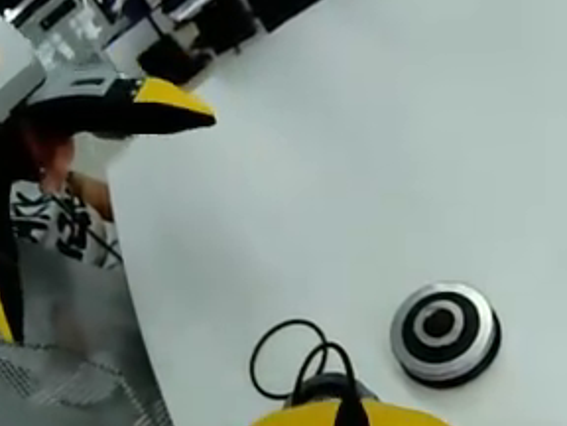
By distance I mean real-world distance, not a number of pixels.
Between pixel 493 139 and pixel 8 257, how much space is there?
10.93 inches

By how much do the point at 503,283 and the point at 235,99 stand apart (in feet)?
1.25

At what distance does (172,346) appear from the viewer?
247 mm

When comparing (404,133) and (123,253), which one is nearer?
(404,133)

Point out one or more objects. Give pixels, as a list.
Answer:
- thin black rubber ring [284, 357]

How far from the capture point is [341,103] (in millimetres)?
340

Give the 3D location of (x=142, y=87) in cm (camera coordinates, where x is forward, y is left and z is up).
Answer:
(21.5, 8.0, 6.7)

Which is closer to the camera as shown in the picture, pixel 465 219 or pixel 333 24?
pixel 465 219

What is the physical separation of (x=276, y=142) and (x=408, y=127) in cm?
11.9

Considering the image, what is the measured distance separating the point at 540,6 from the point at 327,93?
222mm

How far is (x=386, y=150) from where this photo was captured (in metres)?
0.27

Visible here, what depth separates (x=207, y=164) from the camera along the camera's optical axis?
38.9 centimetres

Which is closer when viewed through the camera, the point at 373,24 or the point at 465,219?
the point at 465,219

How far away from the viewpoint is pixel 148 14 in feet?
10.70

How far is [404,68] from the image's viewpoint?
0.33 meters

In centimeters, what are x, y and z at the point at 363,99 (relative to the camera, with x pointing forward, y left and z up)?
(32.8, -6.4, 9.3)

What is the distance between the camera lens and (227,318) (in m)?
0.24

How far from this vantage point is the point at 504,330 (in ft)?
0.49
